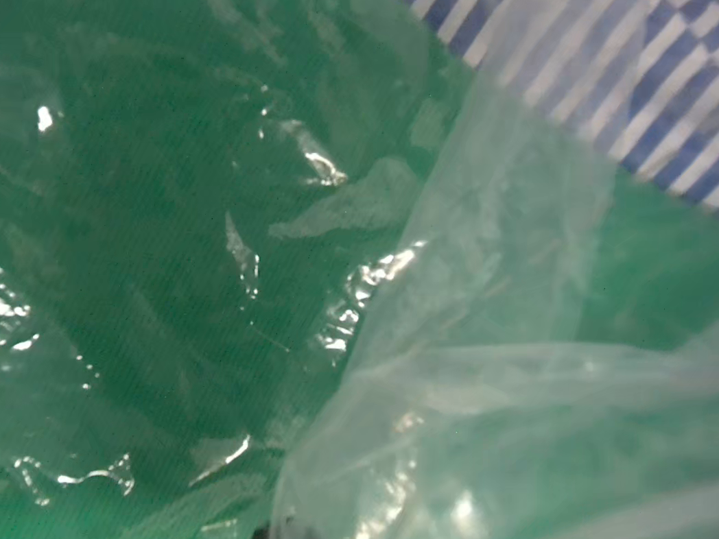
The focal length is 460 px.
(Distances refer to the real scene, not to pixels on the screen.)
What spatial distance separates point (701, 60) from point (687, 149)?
0.023 meters

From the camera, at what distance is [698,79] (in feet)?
0.498

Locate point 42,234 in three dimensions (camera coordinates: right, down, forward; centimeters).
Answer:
(-7.4, -0.8, 9.6)

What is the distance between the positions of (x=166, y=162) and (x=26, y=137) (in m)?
0.032

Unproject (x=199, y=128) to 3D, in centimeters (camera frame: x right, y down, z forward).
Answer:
(-3.8, -3.1, 10.6)

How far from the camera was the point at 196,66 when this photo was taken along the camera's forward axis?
0.105 m

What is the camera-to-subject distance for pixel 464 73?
0.126m

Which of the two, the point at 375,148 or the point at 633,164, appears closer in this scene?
the point at 375,148

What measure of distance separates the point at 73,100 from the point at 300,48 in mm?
54

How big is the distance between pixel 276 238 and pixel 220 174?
0.79 inches

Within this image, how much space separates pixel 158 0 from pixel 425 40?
65 millimetres

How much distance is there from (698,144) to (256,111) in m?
0.122

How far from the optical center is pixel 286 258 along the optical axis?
11.5 centimetres

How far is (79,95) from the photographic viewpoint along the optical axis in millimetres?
98

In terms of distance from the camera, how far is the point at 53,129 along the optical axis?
96mm

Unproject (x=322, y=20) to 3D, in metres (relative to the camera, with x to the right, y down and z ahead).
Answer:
(-0.010, -0.055, 0.114)

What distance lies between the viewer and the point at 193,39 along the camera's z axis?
10.5cm

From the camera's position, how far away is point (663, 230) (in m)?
0.147

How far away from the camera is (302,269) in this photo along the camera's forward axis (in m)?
0.117
